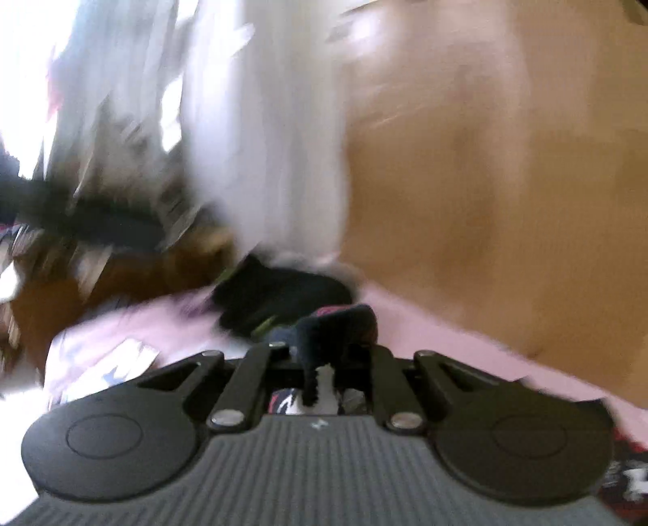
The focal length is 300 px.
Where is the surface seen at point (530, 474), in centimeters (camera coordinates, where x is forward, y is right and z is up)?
(3.4, 3.8, -3.8)

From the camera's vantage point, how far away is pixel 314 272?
1.314 feet

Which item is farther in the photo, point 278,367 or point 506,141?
point 506,141

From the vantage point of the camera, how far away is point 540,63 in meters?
0.22

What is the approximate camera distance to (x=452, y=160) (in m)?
0.37

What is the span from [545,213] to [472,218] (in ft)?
0.35

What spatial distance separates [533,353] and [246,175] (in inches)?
28.08

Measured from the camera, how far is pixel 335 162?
60.8cm

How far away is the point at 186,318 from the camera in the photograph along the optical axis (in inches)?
15.90

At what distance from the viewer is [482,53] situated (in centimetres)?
27.4

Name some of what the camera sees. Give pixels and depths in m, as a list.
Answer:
- pink sheet [445,344]: 0.342 m
- brown board [506,181]: 0.311 m

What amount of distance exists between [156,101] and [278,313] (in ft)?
4.29

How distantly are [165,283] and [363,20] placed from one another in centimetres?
71.4

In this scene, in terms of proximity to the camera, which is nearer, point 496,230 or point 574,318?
point 574,318

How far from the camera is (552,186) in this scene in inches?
10.23

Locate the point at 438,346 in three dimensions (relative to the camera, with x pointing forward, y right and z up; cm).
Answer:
(33.8, 14.1, -9.9)

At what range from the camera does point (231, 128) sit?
68.8 centimetres

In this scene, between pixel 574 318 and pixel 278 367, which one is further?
pixel 574 318
